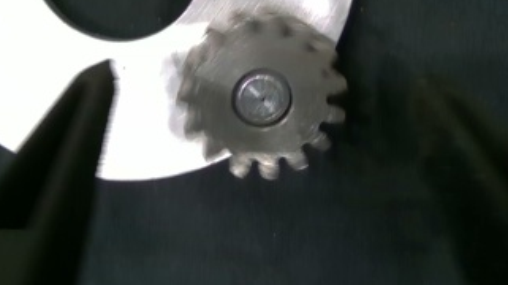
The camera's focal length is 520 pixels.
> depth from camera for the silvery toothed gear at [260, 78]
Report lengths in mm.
123 mm
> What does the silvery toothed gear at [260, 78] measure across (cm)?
3.7 cm
